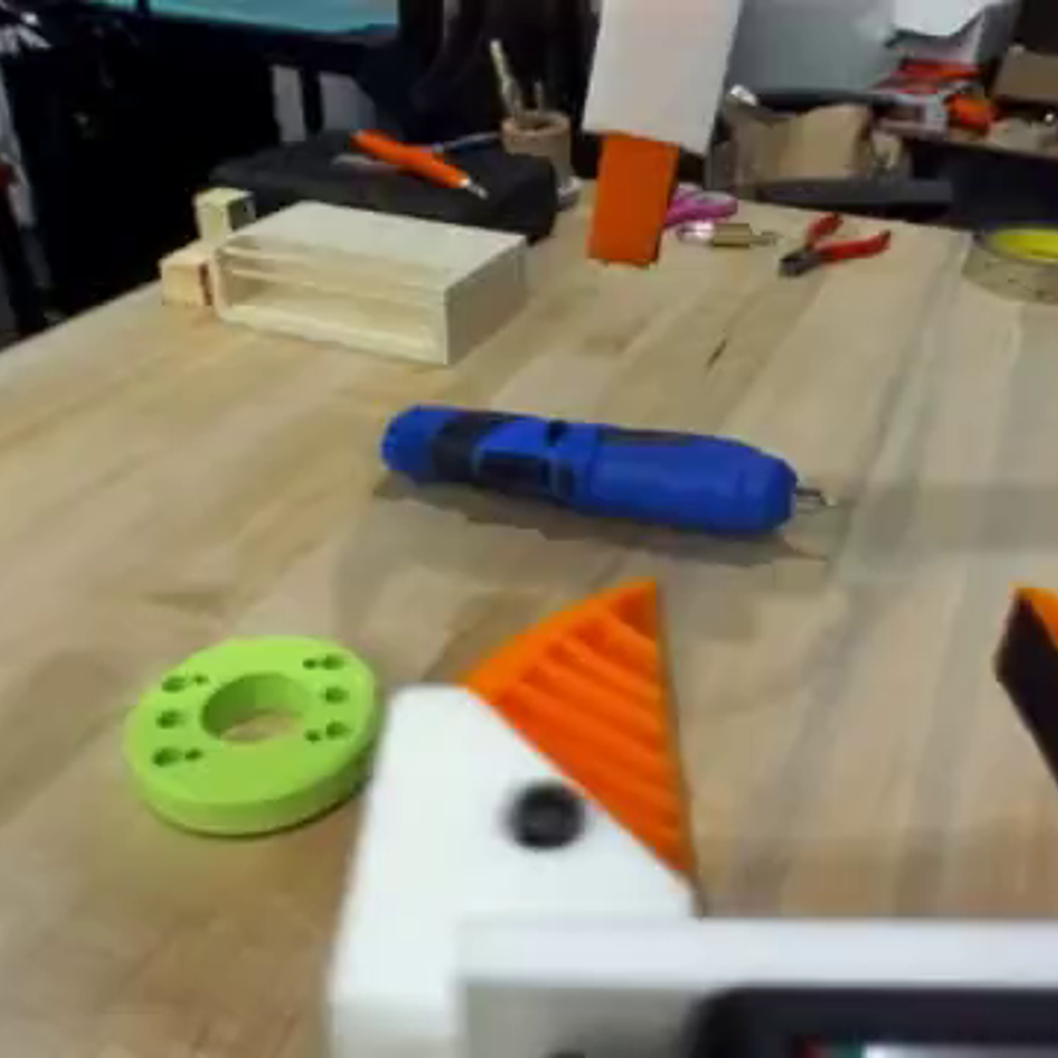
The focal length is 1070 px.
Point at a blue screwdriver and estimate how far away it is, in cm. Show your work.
Location: (586, 474)
Edges: (382, 434), (797, 498)
Size in the image = sqrt((797 - 382)^2 + (498 - 434)^2) = 420 px
Real size: about 20.8 cm
Depth = focal length * real size / size in the image = 1070 * 20.8 / 420 = 53.0 cm
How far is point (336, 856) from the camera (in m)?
0.355
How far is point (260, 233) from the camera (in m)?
0.725
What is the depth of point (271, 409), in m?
0.626
